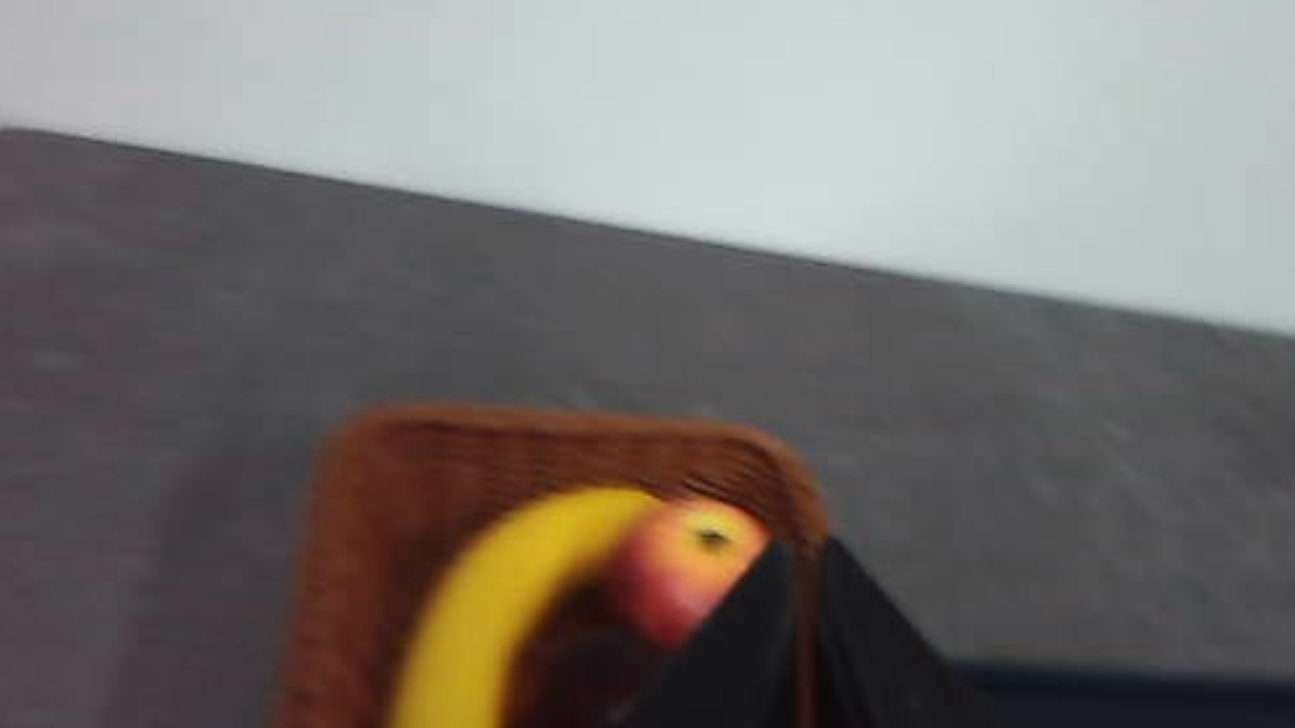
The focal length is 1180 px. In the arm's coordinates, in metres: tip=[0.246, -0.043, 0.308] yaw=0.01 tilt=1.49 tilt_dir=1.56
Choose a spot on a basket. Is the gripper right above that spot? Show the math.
Basket: at (343, 523)
Going straight down, the gripper lands: below the image
Gap right in the image ≈ -0.115 m
Gap up in the image ≈ 0.245 m
Image right, in the arm's axes = (cos(yaw), sin(yaw)) = (cos(0.01), sin(0.01)) = (1.000, 0.010)
Image up, in the arm's axes = (-sin(yaw), cos(yaw)) = (-0.010, 1.000)
Move = gap right × image right + gap up × image up = -0.115 × (1.000, 0.010) + 0.245 × (-0.010, 1.000) = (-0.117, 0.244) m
Target = tip + move = (0.246, -0.043) + (-0.117, 0.244) = (0.129, 0.201) m
Length of the move = √((-0.117)² + 0.244²) = 0.271 m
Lined up (within 0.02 m)? 0.271 ≥ 0.02, so no
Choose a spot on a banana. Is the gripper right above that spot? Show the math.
Banana: at (471, 669)
Going straight down, the gripper lands: below the image
Gap right in the image ≈ -0.057 m
Gap up in the image ≈ 0.204 m
Image right, in the arm's axes = (cos(yaw), sin(yaw)) = (cos(0.01), sin(0.01)) = (1.000, 0.010)
Image up, in the arm's axes = (-sin(yaw), cos(yaw)) = (-0.010, 1.000)
Move = gap right × image right + gap up × image up = -0.057 × (1.000, 0.010) + 0.204 × (-0.010, 1.000) = (-0.059, 0.203) m
Target = tip + move = (0.246, -0.043) + (-0.059, 0.203) = (0.187, 0.160) m
Length of the move = √((-0.059)² + 0.203²) = 0.211 m
Lined up (within 0.02 m)? 0.211 ≥ 0.02, so no
